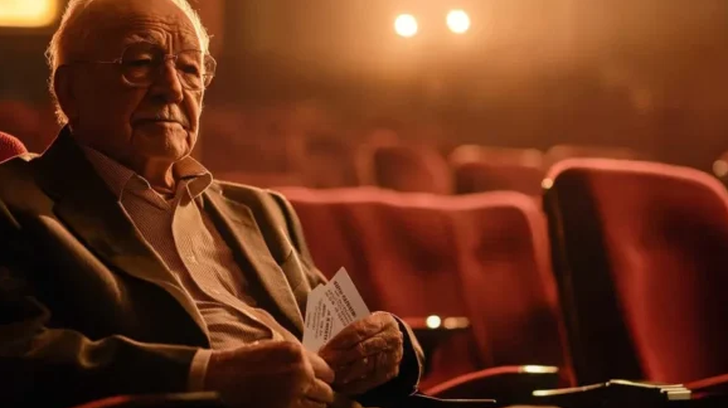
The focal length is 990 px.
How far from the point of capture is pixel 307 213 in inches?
81.0

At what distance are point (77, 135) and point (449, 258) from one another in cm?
89

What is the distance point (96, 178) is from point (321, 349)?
1.36 feet

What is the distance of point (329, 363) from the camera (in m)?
1.40

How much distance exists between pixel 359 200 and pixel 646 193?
589mm

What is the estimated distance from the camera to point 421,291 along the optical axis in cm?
211

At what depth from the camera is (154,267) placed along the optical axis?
135 centimetres

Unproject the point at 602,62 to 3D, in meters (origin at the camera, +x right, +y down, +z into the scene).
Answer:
(1.69, -1.00, 7.11)

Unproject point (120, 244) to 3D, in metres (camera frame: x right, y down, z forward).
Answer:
(-0.34, 0.06, 1.36)

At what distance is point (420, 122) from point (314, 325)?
6.95 meters

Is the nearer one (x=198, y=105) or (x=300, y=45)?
(x=198, y=105)

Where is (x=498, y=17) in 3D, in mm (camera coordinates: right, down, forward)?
(1058, -1477, 7933)

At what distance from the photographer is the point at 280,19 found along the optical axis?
898 centimetres

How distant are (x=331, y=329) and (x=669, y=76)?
18.4 ft

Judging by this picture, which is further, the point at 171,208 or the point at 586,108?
the point at 586,108

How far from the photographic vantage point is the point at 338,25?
353 inches

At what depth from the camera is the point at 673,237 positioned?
1924 mm

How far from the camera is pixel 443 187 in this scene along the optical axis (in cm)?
419

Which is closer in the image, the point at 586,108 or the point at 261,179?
the point at 261,179

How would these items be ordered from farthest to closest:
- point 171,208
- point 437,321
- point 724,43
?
point 724,43
point 437,321
point 171,208

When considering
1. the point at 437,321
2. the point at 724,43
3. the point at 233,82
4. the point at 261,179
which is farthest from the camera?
the point at 233,82

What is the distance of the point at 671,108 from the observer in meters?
6.47

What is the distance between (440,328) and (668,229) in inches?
19.8
